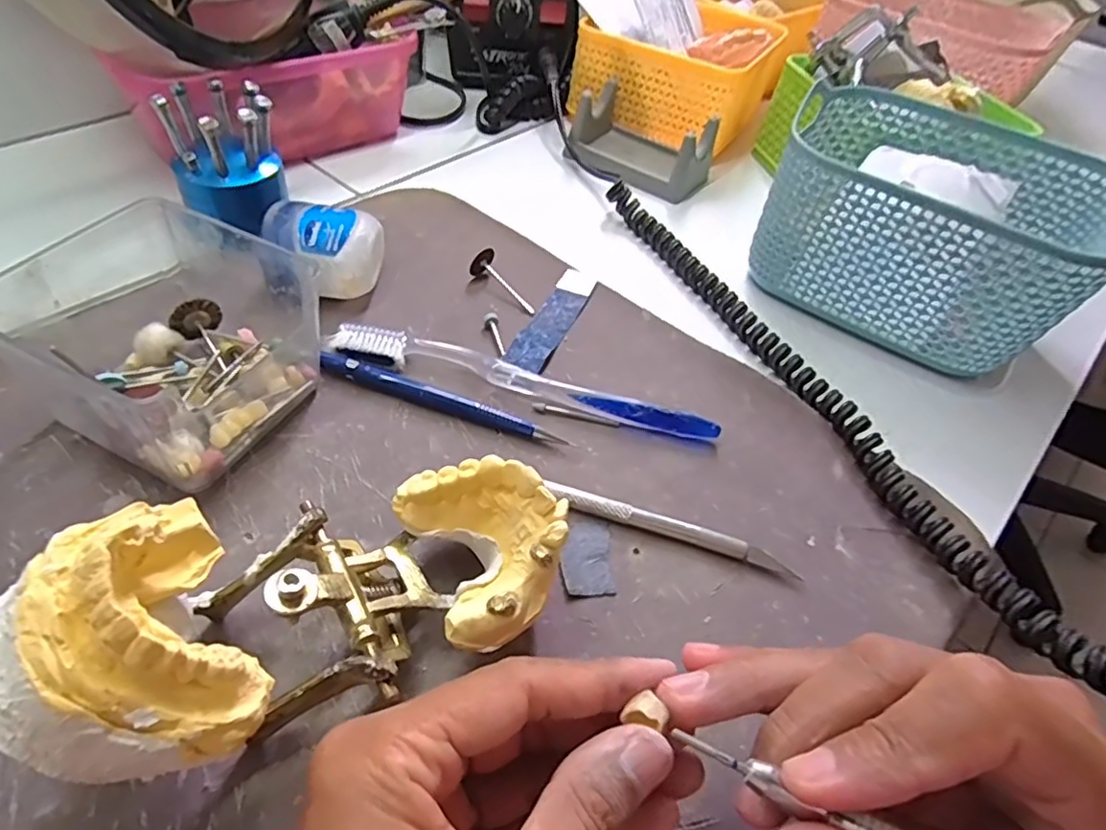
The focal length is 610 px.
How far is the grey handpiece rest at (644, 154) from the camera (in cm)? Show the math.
Edges: (573, 117), (711, 166)
True size across the line of sight ≈ 10.5 cm
Size in the image = sqrt((711 - 573)^2 + (166 - 117)^2) = 146 px
Depth = focal length * true size / size in the image = 610 * 10.5 / 146 = 43.9 cm
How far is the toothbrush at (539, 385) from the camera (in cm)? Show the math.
Edges: (337, 331), (720, 434)
True size across the line of sight ≈ 19.2 cm
Size in the image = sqrt((720 - 337)^2 + (434 - 331)^2) = 397 px
Depth = focal length * true size / size in the image = 610 * 19.2 / 397 = 29.5 cm
